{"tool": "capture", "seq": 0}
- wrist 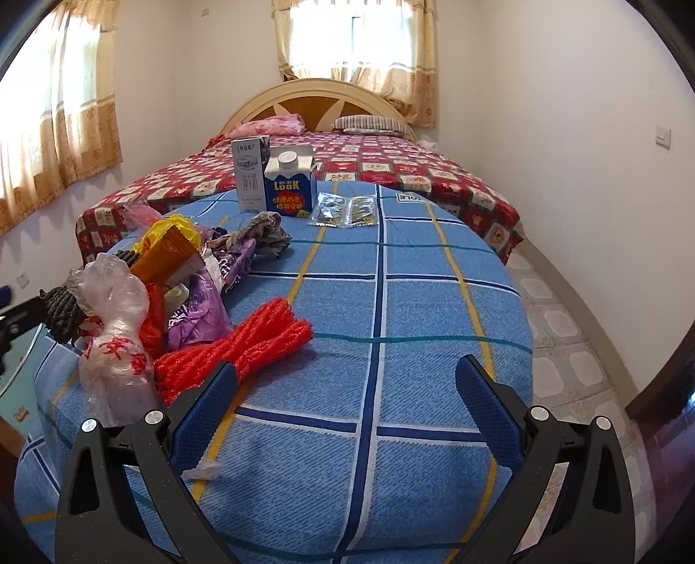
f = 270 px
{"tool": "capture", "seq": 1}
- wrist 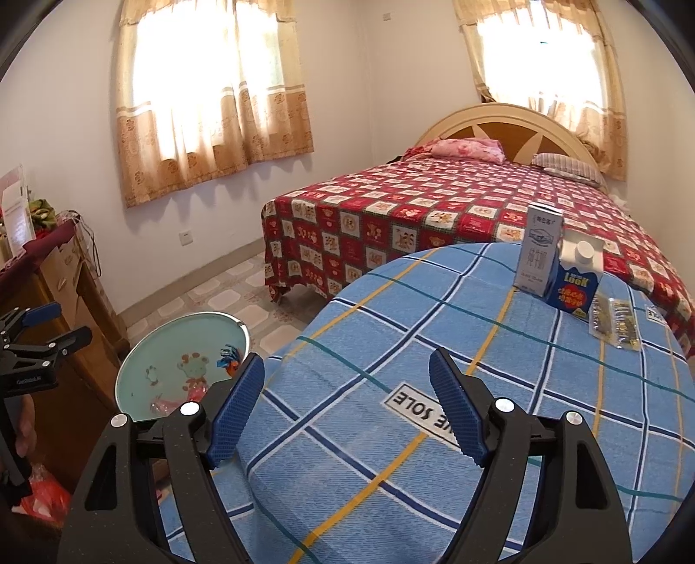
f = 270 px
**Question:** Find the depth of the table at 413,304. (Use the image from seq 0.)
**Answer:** 9 in

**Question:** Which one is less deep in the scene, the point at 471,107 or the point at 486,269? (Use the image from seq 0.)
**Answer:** the point at 486,269

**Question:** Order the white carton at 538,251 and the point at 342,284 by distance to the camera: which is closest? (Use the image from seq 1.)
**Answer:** the white carton at 538,251

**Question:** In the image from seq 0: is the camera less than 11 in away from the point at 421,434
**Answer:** yes

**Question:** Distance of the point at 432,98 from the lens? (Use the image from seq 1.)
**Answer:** 81 in

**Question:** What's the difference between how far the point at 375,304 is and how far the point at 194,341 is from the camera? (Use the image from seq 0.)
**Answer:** 3 in

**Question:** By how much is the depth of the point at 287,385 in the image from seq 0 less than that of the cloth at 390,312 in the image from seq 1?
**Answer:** 7 in

